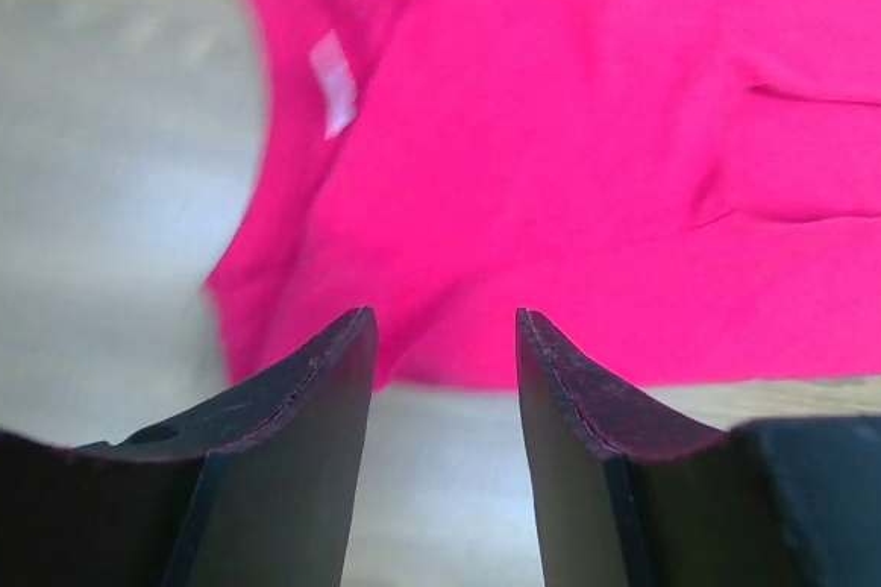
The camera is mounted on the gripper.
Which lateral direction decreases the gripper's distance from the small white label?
Left
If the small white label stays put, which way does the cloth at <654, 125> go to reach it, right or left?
Left
